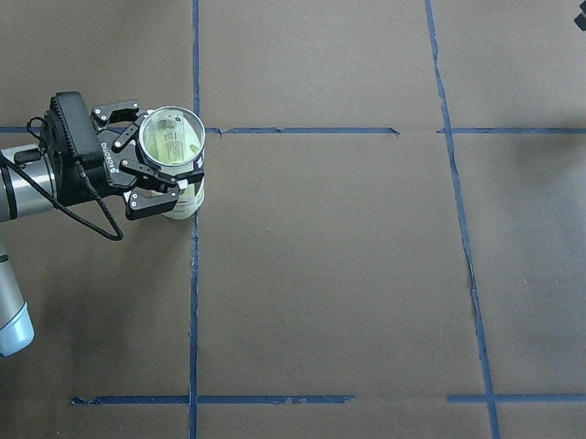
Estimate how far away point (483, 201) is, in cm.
85.8
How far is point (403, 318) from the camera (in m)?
0.797
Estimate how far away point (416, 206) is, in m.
0.858
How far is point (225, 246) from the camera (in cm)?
82.9
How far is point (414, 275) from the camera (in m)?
0.819
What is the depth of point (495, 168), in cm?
87.8
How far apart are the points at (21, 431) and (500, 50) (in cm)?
94.0
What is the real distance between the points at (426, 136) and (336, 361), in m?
0.381
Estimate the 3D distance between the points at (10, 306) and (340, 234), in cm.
46.5
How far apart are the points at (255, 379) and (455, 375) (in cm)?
26.9
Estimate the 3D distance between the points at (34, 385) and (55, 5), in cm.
62.2
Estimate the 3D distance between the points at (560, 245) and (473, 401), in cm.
27.0
